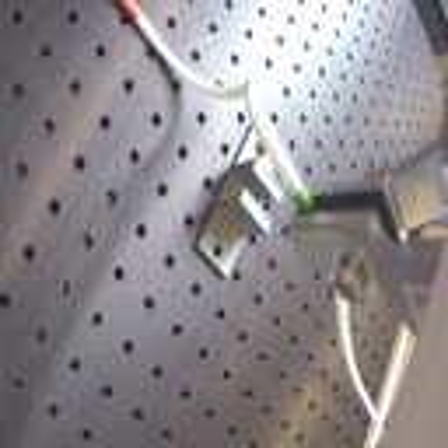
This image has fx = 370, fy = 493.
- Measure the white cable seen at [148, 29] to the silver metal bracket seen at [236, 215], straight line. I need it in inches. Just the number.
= 4.3
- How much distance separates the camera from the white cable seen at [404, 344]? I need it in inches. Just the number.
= 15.7
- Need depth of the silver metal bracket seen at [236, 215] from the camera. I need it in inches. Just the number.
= 9.8
